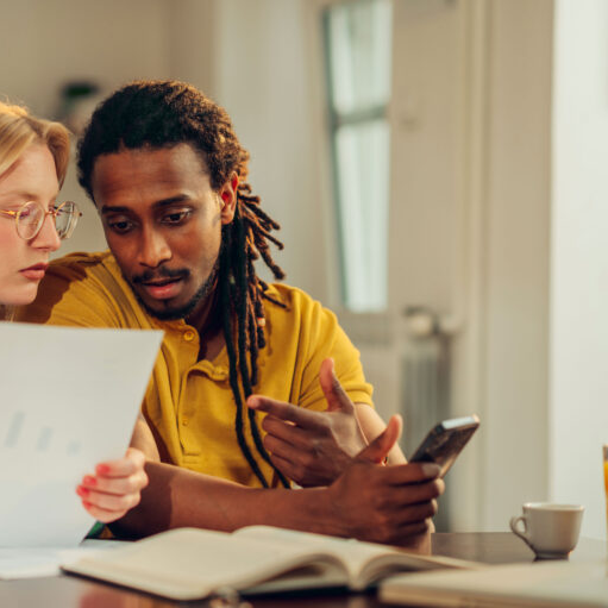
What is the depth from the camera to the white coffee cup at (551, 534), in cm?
236.0
